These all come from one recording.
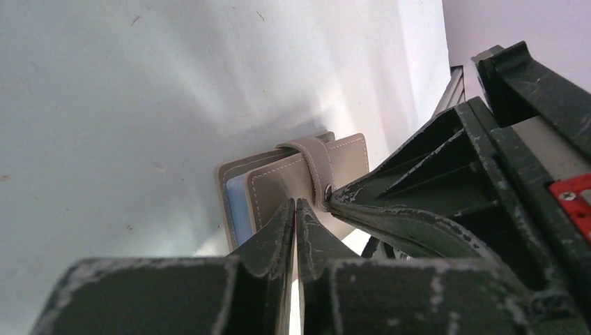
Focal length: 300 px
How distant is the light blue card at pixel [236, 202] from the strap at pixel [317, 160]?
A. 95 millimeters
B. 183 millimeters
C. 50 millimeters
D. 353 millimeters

C

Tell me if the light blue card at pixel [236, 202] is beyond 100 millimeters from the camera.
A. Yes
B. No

A

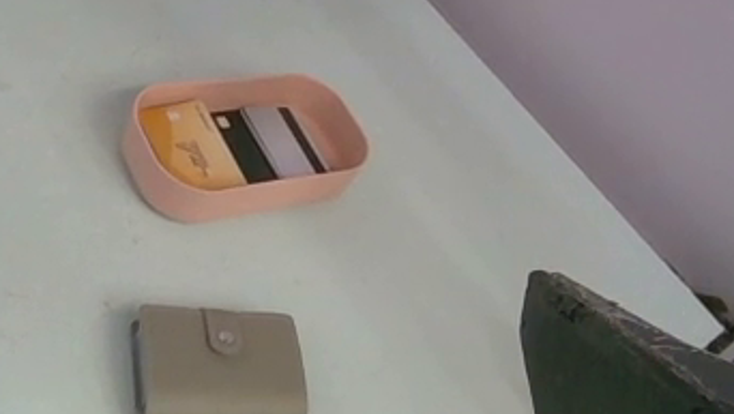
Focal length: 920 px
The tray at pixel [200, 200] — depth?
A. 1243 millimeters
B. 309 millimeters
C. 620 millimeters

C

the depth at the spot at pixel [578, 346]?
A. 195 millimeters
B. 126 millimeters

B

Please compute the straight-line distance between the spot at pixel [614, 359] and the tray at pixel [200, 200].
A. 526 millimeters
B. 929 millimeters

A

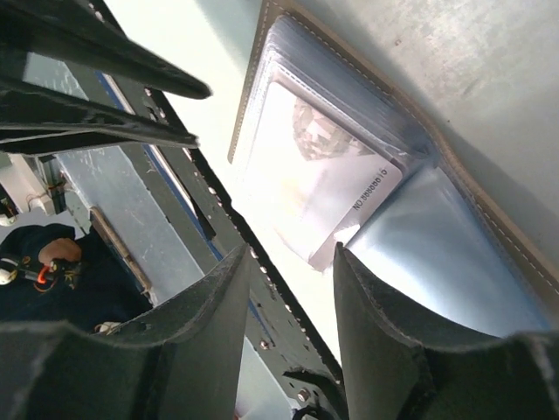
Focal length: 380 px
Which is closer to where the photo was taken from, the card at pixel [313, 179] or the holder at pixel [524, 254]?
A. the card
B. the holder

B

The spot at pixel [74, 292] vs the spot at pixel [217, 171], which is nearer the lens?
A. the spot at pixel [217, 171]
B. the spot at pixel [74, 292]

A

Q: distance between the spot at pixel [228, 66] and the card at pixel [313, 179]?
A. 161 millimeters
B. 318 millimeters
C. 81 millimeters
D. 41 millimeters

C

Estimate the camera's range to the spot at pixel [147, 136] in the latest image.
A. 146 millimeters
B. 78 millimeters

A

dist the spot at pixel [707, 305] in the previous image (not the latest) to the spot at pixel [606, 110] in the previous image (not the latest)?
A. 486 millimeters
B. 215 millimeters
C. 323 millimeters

B

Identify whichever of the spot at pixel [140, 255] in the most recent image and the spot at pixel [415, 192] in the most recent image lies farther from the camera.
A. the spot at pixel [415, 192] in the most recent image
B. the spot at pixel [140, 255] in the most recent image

B

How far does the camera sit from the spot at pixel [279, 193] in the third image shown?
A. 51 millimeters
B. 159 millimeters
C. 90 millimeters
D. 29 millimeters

B

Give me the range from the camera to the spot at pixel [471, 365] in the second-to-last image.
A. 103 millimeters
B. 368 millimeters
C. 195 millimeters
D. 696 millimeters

D

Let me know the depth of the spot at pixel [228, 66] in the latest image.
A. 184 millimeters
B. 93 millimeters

A

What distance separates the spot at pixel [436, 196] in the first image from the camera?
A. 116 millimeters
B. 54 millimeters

A

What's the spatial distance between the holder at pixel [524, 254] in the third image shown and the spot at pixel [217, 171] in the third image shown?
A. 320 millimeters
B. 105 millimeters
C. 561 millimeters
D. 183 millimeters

D

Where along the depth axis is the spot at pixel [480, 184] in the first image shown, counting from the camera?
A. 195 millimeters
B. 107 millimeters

B

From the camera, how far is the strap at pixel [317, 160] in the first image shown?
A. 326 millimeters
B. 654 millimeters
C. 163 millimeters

C

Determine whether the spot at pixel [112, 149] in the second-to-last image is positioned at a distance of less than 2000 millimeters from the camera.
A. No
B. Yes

B

